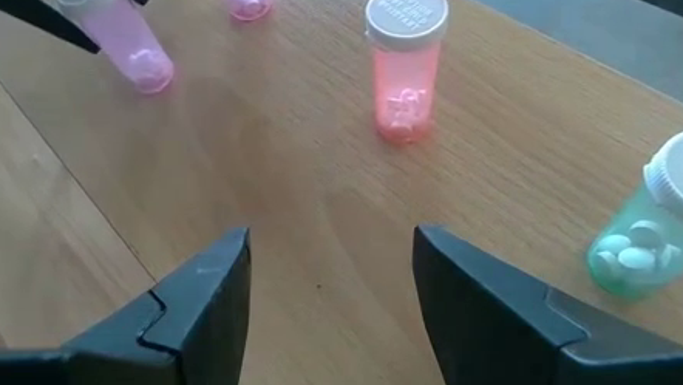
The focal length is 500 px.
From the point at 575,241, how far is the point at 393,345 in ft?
0.24

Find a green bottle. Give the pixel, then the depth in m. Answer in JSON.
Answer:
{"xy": [677, 212], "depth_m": 0.127}

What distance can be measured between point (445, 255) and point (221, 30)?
0.20 meters

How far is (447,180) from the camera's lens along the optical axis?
20.0cm

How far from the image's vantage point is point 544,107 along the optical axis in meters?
0.21

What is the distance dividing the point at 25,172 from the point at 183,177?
0.905 ft

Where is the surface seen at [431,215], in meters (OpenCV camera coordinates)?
(0.033, 0.008, 0.194)

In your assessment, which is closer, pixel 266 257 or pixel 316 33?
pixel 266 257

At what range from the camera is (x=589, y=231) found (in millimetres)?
187

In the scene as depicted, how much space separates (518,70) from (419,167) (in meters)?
0.07

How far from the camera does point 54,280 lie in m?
0.35

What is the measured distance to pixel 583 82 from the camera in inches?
8.57

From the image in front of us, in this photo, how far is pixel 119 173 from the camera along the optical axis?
214 millimetres

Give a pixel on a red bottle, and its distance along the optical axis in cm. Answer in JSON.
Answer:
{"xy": [405, 59], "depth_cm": 16.7}

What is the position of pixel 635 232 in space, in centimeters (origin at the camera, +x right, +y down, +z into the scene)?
(8.6, 1.2, 15.7)

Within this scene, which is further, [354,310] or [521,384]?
[354,310]

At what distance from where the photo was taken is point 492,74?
22.3 centimetres

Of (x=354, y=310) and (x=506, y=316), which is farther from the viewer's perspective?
(x=354, y=310)

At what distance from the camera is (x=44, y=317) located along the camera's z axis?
0.34 metres
